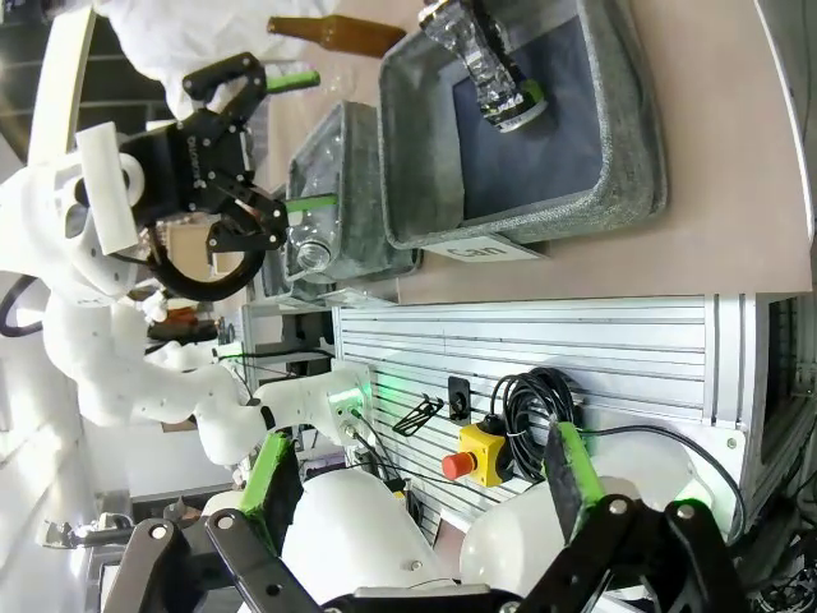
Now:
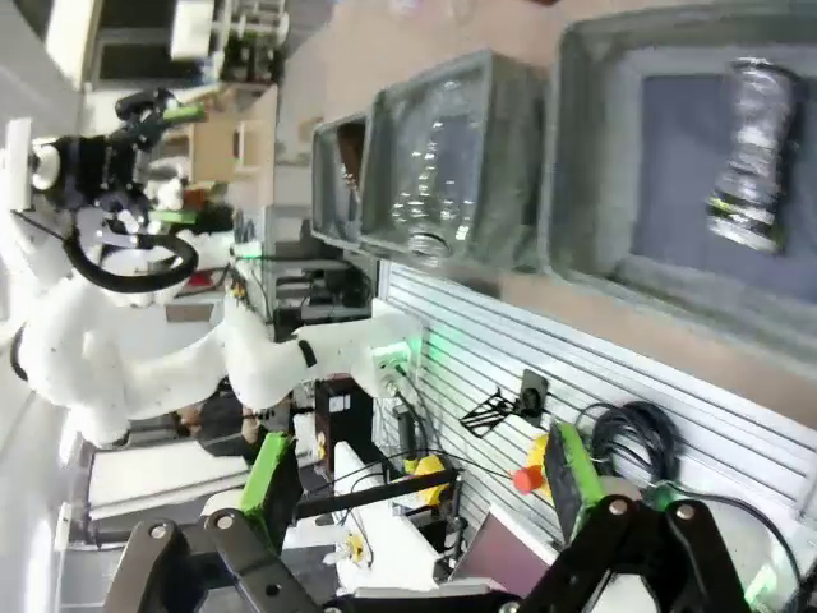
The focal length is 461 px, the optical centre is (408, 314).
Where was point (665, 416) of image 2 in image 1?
[562, 374]
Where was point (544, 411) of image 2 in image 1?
[471, 410]
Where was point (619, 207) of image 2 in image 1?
[450, 188]
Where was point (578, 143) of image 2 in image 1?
[408, 148]
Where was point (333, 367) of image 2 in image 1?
[295, 422]
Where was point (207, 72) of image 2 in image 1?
hidden
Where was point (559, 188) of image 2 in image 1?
[395, 182]
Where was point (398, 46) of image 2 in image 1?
[312, 128]
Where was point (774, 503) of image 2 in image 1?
[684, 419]
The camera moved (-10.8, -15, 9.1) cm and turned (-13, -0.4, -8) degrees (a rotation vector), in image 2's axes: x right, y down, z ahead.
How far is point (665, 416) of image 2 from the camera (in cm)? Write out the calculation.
Same point in image 1: (562, 374)
Lens distortion: too large to triangulate
Estimated depth ≈ 49.0 cm
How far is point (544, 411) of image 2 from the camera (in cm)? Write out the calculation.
Same point in image 1: (471, 410)
Lens distortion: small
Without the rotation = (471, 410) rotated by (13, 0.4, 8) degrees = (466, 312)
Shift in y = 312 − 411 = -99 px
Pixels from centre = 312 − 314 = -2 px
Depth = (focal length × move down − pixels from centre × move ahead) ÷ shift = (461 × (-15) − (-2) × 9.1) ÷ (-99) = (-6915 − (-18.2)) ÷ (-99) = -6896.8 ÷ (-99) = 69.7 cm
